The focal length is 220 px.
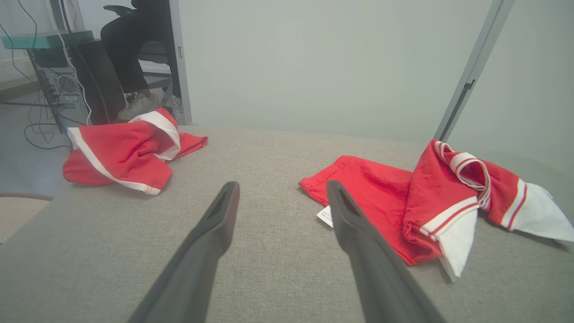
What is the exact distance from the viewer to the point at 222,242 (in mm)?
78

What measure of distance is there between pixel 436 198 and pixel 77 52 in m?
1.588

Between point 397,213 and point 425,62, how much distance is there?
2.277 feet

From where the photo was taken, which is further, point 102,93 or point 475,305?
point 102,93

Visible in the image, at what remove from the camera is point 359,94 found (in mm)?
806

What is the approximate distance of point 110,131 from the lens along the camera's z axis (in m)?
0.310

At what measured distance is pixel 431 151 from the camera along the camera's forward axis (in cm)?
32.2

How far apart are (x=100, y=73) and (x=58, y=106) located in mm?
285

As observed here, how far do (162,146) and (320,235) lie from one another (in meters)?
0.284

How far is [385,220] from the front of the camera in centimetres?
29.1

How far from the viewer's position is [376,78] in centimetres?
77.3

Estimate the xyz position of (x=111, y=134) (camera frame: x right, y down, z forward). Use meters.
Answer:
(-0.253, -0.054, 0.309)

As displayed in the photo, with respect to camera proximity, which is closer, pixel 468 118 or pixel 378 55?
pixel 378 55

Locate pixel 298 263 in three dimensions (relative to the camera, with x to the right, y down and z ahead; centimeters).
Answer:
(1.2, 9.9, 24.0)

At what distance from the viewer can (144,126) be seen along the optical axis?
0.324m

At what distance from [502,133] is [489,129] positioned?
0.066 meters

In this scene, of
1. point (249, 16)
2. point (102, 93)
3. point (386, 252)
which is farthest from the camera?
point (102, 93)

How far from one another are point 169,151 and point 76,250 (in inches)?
7.20

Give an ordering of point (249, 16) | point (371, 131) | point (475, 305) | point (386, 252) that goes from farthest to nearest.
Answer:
1. point (371, 131)
2. point (249, 16)
3. point (475, 305)
4. point (386, 252)

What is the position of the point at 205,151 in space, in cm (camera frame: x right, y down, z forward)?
(-15.4, -3.9, 41.4)

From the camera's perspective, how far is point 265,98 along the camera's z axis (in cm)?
82.2

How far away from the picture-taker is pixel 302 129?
2.907ft
